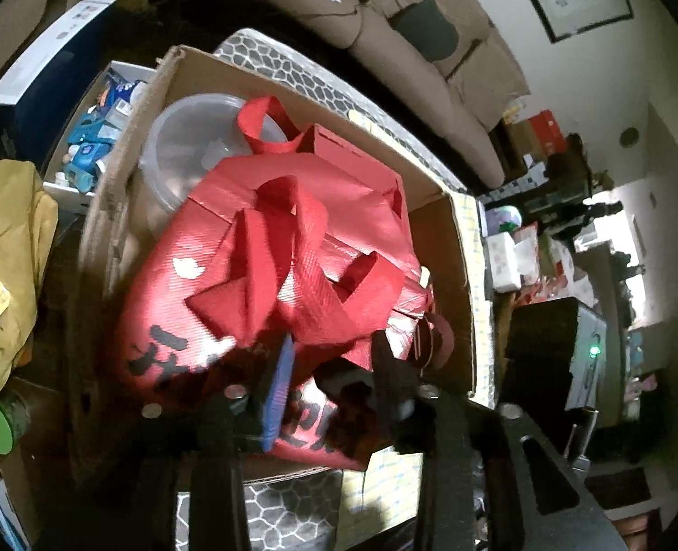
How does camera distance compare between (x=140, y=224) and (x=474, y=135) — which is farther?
(x=474, y=135)

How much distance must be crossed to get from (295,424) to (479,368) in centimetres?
64.3

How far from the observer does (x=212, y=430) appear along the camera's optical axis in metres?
0.06

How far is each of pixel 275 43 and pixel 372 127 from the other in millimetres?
264

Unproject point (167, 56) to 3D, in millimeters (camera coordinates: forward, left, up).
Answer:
(113, 109, 139)

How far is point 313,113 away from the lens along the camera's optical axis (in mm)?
206

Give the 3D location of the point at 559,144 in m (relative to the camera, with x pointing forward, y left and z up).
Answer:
(1.622, -1.856, 1.065)

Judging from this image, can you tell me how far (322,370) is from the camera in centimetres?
13.0

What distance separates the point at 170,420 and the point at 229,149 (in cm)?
18.4

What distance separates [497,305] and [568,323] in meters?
0.78

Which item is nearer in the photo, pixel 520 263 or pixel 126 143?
pixel 126 143

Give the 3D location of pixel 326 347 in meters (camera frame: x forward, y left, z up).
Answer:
(0.134, 0.006, -0.035)

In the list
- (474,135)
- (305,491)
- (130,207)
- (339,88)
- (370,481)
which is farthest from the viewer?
(474,135)

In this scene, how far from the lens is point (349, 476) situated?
1.001 feet

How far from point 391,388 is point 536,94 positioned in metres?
2.58

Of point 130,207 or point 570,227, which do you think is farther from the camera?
point 570,227

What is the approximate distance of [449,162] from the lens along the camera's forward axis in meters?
1.33

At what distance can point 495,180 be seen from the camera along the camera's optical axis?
1.45m

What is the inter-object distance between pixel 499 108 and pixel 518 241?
125.7 cm

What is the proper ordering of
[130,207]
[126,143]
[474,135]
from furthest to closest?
[474,135] > [130,207] > [126,143]

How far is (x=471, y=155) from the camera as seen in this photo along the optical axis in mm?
1269

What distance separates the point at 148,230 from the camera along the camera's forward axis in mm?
214

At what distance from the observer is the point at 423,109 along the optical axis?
100.5 cm
